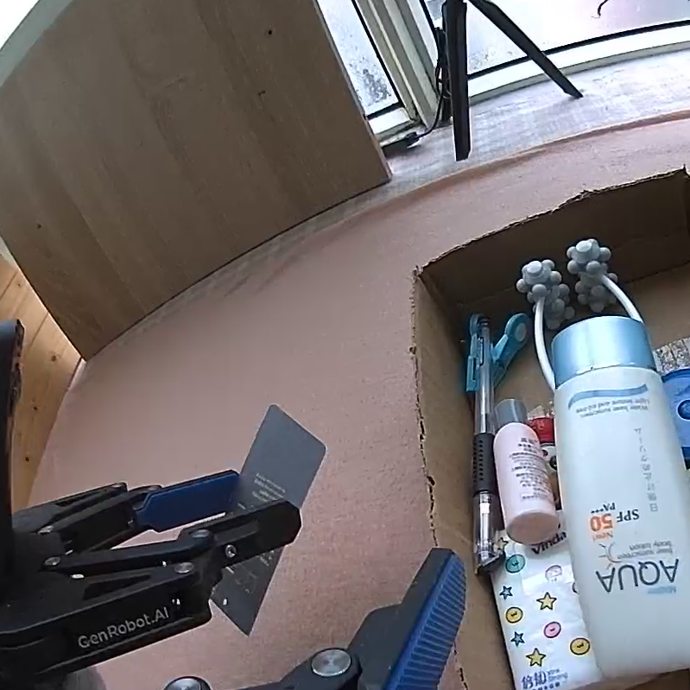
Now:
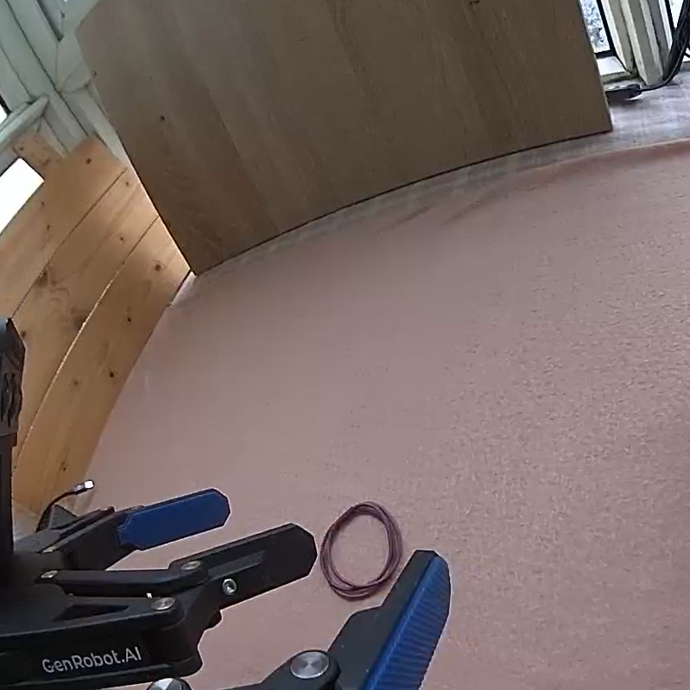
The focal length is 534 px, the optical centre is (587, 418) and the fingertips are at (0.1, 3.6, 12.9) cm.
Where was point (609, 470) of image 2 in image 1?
[349, 468]
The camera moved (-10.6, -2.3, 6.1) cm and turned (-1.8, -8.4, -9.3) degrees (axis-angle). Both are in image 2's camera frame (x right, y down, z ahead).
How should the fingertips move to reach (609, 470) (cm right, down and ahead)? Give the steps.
Same point in image 1: (349, 468)
Lens distortion: too large to triangulate
Estimated depth ≈ 24.1 cm
Right of the camera = (x − centre x) × depth ÷ focal length = (609 − 587) × 24.1 ÷ 534 = 1.0 cm
Down from the camera = (y − centre y) × depth ÷ focal length = (470 − 418) × 24.1 ÷ 534 = 2.3 cm
From the fingertips = (right, down, depth) − fingertips = (1.0, 2.3, 24.1) − (0.1, 3.6, 12.9) = (0.9, -1.3, 11.2) cm
Between the fingers? no
